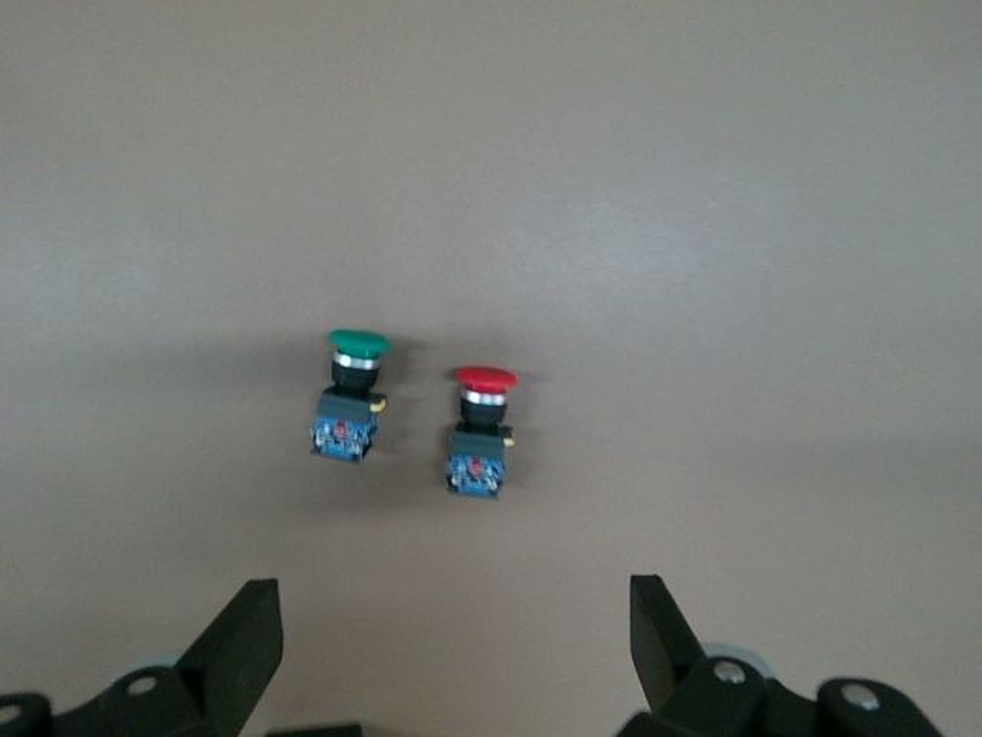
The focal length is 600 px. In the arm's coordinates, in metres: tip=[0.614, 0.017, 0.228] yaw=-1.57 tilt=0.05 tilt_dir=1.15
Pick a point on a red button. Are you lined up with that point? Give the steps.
Red button: pixel (481, 430)
Spot straight below the gripper: (489, 436)
Error right in the image ≈ -0.006 m
Error up in the image ≈ 0.002 m
Image right, in the arm's axes = (cos(yaw), sin(yaw)) = (cos(-1.57), sin(-1.57)) = (0.001, -1.000)
Image up, in the arm's axes = (-sin(yaw), cos(yaw)) = (1.000, 0.001)
Move = error right · image right + error up · image up = -0.006 · (0.001, -1.000) + 0.002 · (1.000, 0.001) = (0.002, 0.006) m
Target = tip + move = (0.614, 0.017) + (0.002, 0.006) = (0.616, 0.023) m
Length of the move = √(0.002² + 0.006²) = 0.006 m
Lined up (within 0.02 m)? 0.006 < 0.02, so yes
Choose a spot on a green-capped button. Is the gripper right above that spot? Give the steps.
Green-capped button: pixel (352, 398)
Spot straight below the gripper: (489, 436)
Error right in the image ≈ -0.085 m
Error up in the image ≈ 0.024 m
Image right, in the arm's axes = (cos(yaw), sin(yaw)) = (cos(-1.57), sin(-1.57)) = (0.001, -1.000)
Image up, in the arm's axes = (-sin(yaw), cos(yaw)) = (1.000, 0.001)
Move = error right · image right + error up · image up = -0.085 · (0.001, -1.000) + 0.024 · (1.000, 0.001) = (0.024, 0.085) m
Target = tip + move = (0.614, 0.017) + (0.024, 0.085) = (0.638, 0.102) m
Length of the move = √(0.024² + 0.085²) = 0.088 m
Lined up (within 0.02 m)? 0.088 ≥ 0.02, so no
